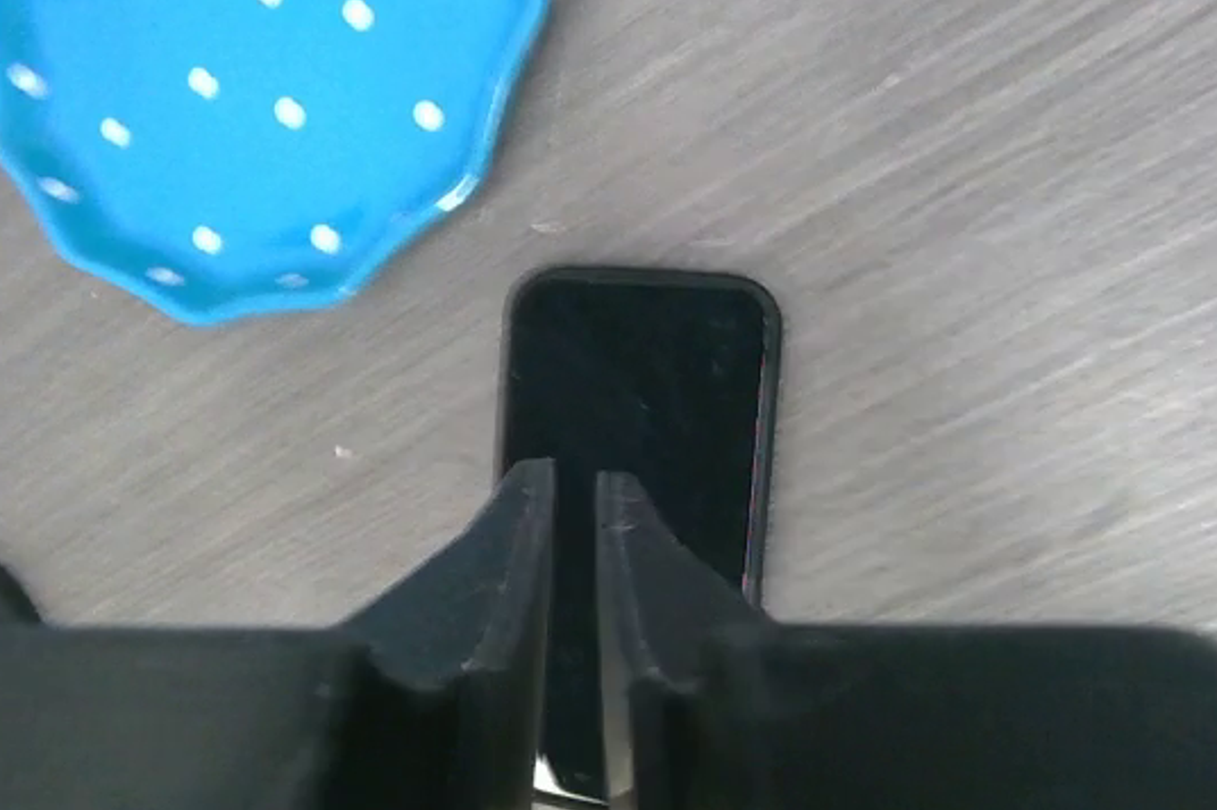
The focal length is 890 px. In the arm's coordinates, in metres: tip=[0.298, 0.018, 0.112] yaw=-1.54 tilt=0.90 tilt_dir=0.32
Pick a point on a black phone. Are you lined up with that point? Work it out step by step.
Black phone: at (641, 373)
Where the gripper would land if lowered straight down: (690, 447)
Gap right in the image: about -0.013 m
Gap up in the image: about 0.019 m
Image right, in the arm's axes = (cos(yaw), sin(yaw)) = (cos(-1.54), sin(-1.54)) = (0.031, -1.000)
Image up, in the arm's axes = (-sin(yaw), cos(yaw)) = (1.000, 0.031)
Move = gap right * image right + gap up * image up = -0.013 * (0.031, -1.000) + 0.019 * (1.000, 0.031) = (0.019, 0.014) m
Goal = tip + move = (0.298, 0.018) + (0.019, 0.014) = (0.317, 0.032) m
Distance to move = sqrt(0.019^2 + 0.014^2) = 0.024 m
Lined up (within 0.02 m)? 0.024 >= 0.02, so no
